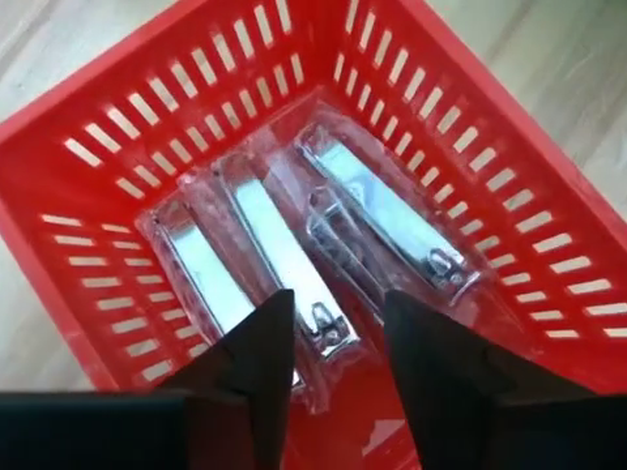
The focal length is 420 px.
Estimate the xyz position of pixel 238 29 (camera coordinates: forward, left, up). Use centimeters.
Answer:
(12.5, 2.2, 6.1)

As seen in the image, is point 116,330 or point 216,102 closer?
point 116,330

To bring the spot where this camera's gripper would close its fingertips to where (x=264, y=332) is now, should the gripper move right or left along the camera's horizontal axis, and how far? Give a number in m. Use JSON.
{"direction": "left", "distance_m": 0.017}

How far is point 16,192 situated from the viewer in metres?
0.100

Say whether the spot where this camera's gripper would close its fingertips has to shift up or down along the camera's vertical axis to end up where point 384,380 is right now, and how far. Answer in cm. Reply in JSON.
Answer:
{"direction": "down", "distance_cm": 2.8}

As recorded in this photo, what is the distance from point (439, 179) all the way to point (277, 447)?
3.61 inches

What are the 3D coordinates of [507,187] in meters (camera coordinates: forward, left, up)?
(0.111, -0.051, 0.012)

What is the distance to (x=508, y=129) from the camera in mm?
99

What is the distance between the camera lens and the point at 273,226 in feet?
0.462

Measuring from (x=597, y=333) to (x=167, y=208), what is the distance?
136 mm

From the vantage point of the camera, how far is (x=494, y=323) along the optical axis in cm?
14.1

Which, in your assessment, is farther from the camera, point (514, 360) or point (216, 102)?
point (216, 102)

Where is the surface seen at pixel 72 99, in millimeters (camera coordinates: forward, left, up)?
(101, 59, 33)

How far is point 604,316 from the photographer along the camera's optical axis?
0.109m

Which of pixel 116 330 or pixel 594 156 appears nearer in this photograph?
pixel 116 330

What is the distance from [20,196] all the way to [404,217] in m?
0.108

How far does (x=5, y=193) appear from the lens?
0.097 meters

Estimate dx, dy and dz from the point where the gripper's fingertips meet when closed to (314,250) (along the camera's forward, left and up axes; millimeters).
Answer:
(30, 7, 15)

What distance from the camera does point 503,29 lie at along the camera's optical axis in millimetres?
162

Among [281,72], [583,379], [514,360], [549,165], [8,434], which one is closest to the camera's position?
[8,434]

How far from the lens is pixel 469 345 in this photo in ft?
0.241

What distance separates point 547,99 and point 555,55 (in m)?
0.018

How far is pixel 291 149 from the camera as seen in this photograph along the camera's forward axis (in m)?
0.147

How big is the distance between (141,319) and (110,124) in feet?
0.176

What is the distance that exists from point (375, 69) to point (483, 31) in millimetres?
64

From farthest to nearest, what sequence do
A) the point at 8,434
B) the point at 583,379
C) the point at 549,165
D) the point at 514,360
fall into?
the point at 583,379
the point at 549,165
the point at 514,360
the point at 8,434

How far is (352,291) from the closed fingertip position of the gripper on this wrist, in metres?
0.028
